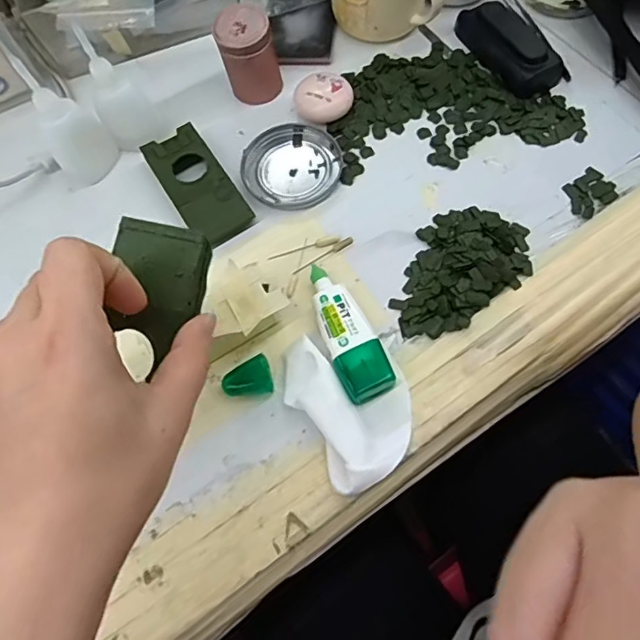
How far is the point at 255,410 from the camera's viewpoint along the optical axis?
0.353 meters

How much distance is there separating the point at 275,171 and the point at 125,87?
127mm

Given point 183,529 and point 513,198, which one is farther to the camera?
point 513,198

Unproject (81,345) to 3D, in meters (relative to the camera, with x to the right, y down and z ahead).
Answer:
(-0.081, 0.007, 0.194)

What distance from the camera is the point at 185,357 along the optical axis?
24.2cm

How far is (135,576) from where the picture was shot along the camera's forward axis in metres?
0.331

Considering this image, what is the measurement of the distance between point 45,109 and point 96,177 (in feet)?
0.230

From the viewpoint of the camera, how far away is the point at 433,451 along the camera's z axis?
33.5 cm

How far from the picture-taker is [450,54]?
0.442 m

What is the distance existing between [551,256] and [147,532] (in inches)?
12.31

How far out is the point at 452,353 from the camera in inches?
13.72

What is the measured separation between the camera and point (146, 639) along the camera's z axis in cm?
32.1

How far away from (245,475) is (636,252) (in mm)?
306

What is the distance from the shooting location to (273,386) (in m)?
0.356

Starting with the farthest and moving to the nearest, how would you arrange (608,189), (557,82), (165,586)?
1. (557,82)
2. (608,189)
3. (165,586)

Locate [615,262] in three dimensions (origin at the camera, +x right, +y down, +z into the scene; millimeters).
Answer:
(211, -41, 353)

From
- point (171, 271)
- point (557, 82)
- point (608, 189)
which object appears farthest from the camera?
point (557, 82)

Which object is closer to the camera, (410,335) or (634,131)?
(410,335)

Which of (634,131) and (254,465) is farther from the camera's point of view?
(634,131)

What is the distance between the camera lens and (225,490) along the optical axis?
34.1 centimetres

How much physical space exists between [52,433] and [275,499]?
17.5 cm

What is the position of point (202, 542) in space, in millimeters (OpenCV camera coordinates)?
(-66, 125, 334)

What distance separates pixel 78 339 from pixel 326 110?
0.970 feet
